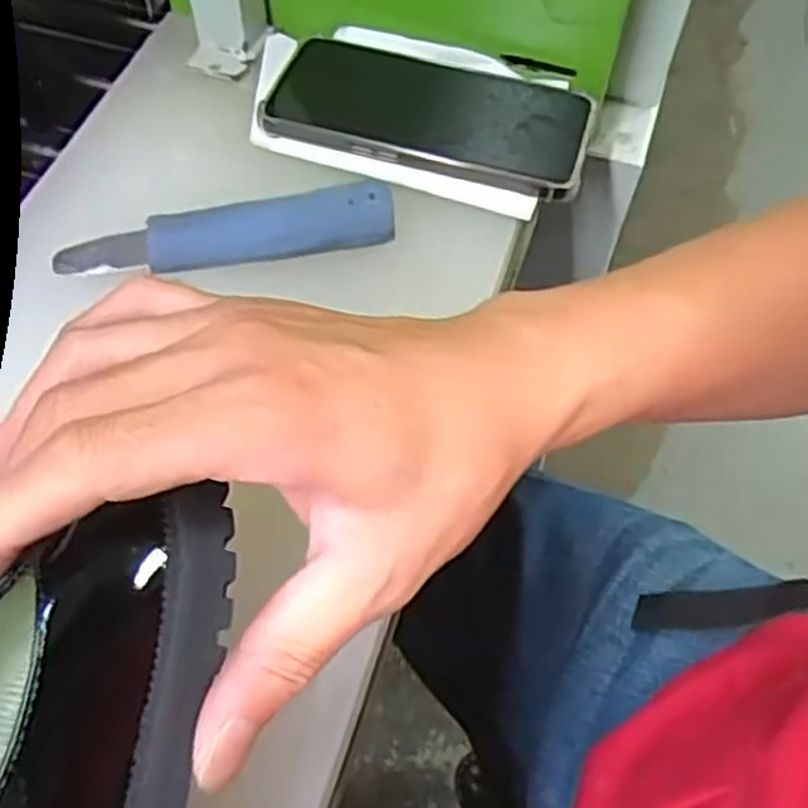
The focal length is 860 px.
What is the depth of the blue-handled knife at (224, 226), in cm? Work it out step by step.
Edge pixels: (51, 267), (393, 208)
Actual span across the view ≈ 16.3 cm
Span in pixels = sqrt((393 - 51)^2 + (267 - 208)^2) = 347 px
Distance from the camera = focal length * actual span / span in pixels = 860 * 16.3 / 347 = 40.4 cm
